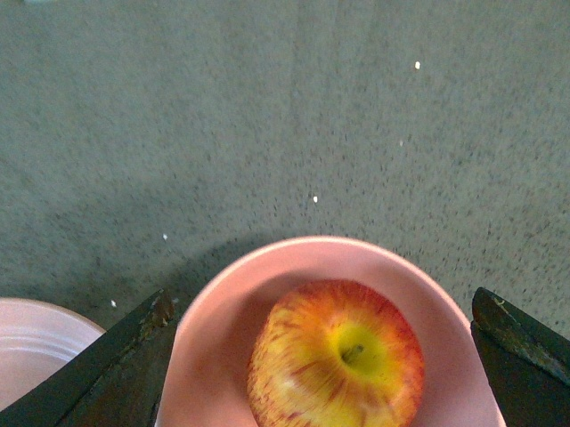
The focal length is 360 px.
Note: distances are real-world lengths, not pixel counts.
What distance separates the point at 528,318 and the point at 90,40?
0.40m

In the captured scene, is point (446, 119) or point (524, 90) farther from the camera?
point (524, 90)

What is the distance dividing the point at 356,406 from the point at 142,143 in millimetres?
233

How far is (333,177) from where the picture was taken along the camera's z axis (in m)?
0.26

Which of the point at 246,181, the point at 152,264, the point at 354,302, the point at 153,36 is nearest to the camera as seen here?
the point at 354,302

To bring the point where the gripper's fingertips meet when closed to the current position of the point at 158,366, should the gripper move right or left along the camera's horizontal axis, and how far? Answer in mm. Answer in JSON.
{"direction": "left", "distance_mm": 41}

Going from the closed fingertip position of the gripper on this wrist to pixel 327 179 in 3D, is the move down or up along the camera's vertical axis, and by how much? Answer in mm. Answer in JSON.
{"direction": "up", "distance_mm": 50}

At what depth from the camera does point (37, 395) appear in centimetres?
6.3

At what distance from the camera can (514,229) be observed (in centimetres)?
24.4

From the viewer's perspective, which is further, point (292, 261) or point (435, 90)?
point (435, 90)

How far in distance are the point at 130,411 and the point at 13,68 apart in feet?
1.15

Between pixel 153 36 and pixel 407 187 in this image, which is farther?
pixel 153 36

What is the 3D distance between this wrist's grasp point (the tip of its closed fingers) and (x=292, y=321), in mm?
45

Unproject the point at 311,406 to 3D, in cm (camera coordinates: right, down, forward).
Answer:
(0.9, 6.6, 12.4)

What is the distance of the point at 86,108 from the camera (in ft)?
0.94

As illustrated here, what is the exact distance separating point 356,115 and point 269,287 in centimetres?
18.6

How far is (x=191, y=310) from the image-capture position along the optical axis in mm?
140

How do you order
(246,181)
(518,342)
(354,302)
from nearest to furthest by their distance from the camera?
(518,342) < (354,302) < (246,181)

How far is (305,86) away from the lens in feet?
1.02

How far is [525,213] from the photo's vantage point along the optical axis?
0.824ft

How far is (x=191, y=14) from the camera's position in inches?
14.18

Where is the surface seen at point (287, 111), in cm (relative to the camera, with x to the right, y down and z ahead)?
(0.2, -8.9, 29.5)

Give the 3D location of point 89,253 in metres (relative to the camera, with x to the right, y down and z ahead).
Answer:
(-0.122, 0.022, 0.221)

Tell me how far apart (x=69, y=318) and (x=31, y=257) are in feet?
0.24

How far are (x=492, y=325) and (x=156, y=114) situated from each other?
27.6cm

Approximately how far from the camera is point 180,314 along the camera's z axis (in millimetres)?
205

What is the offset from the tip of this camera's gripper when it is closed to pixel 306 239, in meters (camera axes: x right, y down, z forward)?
(0.001, -0.011, 0.065)
